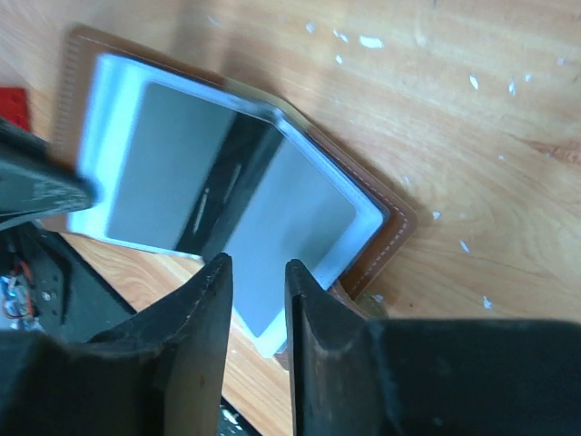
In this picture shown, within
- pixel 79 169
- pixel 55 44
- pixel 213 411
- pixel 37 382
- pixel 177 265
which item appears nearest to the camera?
pixel 37 382

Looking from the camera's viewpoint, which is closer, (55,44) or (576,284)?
(576,284)

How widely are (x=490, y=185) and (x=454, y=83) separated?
0.116 ft

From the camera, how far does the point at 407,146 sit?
0.141m

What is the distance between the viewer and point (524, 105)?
4.67 inches

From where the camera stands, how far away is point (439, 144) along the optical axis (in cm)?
13.5

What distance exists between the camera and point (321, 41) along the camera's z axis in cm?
14.9

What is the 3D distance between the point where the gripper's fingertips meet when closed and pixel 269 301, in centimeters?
3.3

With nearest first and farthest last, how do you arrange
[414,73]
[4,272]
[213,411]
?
[213,411]
[414,73]
[4,272]

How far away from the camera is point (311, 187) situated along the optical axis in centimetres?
15.2

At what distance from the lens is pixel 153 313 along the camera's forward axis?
0.289 feet

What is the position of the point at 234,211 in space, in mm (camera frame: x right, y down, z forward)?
(-26, -3, 181)

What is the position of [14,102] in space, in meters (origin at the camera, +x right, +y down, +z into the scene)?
(-0.214, -0.090, 0.289)

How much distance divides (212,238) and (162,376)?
0.443 feet

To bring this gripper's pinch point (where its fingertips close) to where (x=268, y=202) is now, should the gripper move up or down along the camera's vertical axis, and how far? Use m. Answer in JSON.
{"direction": "up", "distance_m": 0.024}

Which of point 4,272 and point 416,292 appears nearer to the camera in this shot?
point 416,292

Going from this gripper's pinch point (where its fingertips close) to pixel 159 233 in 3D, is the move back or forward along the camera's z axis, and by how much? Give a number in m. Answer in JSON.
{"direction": "forward", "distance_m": 0.038}

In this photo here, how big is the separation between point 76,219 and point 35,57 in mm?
177

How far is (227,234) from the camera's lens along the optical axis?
7.34 inches

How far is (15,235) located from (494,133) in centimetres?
38.2

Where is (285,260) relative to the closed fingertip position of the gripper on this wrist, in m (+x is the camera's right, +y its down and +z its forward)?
(0.010, 0.001, 0.017)

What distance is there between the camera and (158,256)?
0.794 ft

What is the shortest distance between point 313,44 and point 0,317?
0.514 metres

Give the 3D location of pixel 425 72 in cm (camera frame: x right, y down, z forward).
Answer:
(4.5, -4.9, 13.2)

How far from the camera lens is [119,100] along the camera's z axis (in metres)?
0.144

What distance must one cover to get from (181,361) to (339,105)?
0.114 m
